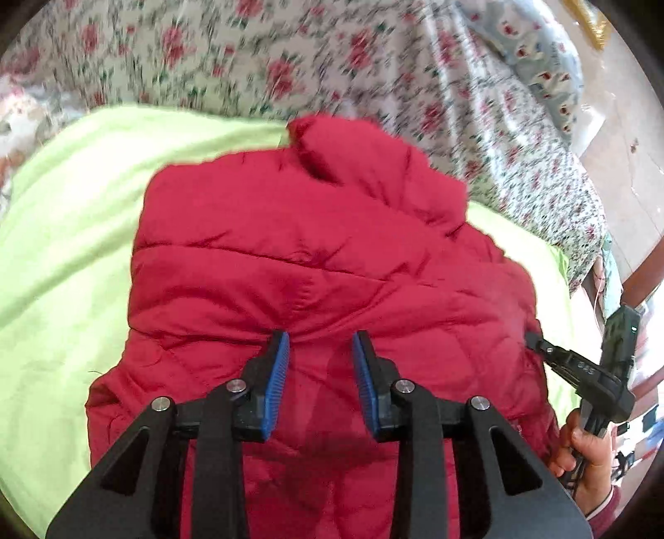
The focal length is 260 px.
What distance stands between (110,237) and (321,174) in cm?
20.4

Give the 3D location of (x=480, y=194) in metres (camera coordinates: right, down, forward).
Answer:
(0.324, -0.156, 0.427)

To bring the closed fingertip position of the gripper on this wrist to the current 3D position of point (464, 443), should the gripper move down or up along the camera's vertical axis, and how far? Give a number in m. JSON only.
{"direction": "down", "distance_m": 0.018}

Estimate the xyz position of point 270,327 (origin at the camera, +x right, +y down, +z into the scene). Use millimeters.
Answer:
(-25, 27, 122)

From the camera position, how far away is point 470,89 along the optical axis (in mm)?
254

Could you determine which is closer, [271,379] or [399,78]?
[271,379]

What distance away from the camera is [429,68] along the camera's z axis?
9.19 inches

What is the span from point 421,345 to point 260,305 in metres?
0.087

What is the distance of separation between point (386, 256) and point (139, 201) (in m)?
0.214

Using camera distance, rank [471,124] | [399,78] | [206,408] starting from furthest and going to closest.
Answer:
1. [471,124]
2. [399,78]
3. [206,408]

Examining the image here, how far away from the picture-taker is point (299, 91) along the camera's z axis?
0.261 m

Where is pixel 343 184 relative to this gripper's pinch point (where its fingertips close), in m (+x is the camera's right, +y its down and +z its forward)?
(0.023, -0.118, 0.103)

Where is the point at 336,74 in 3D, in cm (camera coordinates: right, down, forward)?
(2.0, -24.2, 24.6)

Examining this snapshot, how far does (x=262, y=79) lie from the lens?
240mm

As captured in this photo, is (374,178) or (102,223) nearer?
(102,223)

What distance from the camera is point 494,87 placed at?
266 millimetres

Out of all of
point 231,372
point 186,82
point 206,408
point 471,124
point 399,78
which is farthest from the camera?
point 471,124

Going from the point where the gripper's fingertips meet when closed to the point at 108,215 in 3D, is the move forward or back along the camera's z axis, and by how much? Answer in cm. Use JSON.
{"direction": "forward", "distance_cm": 3.7}

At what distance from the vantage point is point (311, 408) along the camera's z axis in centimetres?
11.1

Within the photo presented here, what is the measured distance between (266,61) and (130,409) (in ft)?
1.124

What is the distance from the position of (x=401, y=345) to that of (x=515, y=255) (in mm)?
465

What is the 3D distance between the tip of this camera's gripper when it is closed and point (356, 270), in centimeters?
4.1

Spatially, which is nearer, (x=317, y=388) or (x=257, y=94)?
(x=317, y=388)

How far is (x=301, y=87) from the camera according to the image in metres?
0.257

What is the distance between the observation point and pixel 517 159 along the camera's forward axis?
0.389m

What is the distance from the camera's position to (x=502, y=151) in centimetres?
36.9

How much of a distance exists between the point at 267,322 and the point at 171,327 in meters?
0.048
